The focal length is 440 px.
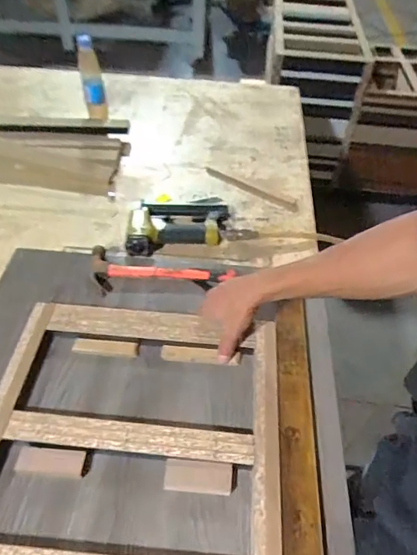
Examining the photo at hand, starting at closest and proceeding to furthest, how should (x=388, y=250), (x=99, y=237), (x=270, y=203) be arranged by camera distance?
(x=388, y=250), (x=99, y=237), (x=270, y=203)

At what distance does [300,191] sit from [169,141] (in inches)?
13.86

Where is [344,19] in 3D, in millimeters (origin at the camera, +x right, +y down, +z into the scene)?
(662, -1260, 2152)

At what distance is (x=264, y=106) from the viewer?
1.234 metres

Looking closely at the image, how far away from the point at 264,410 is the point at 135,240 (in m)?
0.365

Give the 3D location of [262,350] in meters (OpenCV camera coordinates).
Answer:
(0.078, 0.105, 0.640)

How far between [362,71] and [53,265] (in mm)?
1686

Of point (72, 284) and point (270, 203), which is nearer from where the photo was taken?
point (72, 284)

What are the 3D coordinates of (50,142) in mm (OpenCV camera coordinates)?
(-349, -299, 978)

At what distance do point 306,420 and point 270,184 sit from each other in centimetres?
56.2

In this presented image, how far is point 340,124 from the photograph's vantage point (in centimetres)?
194.7

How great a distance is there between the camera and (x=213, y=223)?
2.734 feet

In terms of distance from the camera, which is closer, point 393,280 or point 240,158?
point 393,280

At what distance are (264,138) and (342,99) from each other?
0.984 metres

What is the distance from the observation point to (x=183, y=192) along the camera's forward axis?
953mm

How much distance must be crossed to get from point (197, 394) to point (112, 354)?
138mm

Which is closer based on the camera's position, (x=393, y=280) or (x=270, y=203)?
(x=393, y=280)

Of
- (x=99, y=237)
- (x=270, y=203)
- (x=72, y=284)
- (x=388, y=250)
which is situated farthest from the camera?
(x=270, y=203)

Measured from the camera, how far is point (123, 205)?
2.915 feet

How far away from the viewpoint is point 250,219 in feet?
2.957

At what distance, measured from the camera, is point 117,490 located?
1.726 ft

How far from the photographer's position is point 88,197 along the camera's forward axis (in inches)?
35.36

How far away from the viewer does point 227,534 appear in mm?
500
